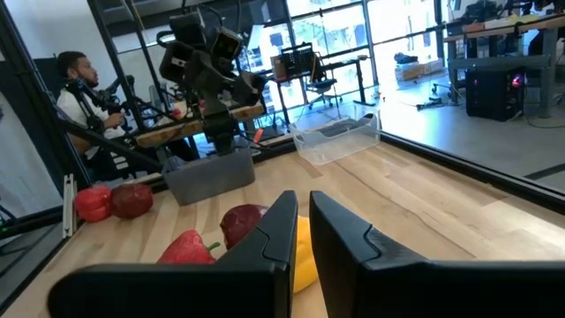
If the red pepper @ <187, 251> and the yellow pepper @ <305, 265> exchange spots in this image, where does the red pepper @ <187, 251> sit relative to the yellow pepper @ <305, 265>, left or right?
right

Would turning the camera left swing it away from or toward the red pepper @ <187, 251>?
toward

